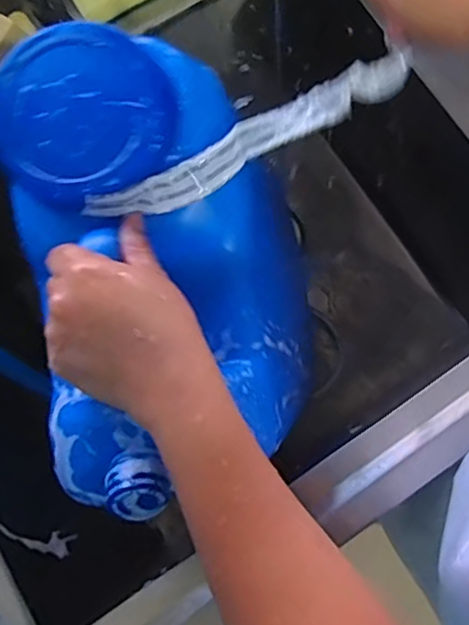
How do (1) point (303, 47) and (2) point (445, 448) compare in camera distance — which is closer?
(2) point (445, 448)

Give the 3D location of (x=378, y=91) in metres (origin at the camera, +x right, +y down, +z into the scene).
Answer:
(0.116, -0.178, 0.447)

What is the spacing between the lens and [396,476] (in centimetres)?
47.0

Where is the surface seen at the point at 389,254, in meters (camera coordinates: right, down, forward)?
(0.235, -0.089, 0.860)

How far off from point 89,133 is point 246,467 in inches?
9.05

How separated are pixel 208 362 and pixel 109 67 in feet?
0.654

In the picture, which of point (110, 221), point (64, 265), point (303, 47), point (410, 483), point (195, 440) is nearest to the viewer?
point (195, 440)

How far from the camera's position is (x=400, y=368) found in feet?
2.752

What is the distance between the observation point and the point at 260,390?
0.421 meters

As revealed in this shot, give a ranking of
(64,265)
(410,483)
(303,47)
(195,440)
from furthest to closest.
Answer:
(303,47) → (410,483) → (64,265) → (195,440)

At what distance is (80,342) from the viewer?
34.8cm

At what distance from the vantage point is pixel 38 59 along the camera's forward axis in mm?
389

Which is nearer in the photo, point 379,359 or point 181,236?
point 181,236

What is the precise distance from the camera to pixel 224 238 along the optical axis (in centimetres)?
42.9

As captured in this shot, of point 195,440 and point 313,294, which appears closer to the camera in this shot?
point 195,440

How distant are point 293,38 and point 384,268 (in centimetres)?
36.3

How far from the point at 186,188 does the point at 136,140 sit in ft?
0.140

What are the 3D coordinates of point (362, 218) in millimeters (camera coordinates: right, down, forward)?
(197, -144, 868)

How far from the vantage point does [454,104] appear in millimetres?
515

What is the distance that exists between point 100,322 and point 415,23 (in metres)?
0.315

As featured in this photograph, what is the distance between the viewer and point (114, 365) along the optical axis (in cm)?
34.4

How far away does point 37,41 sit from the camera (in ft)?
1.276

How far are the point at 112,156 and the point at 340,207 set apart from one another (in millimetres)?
549
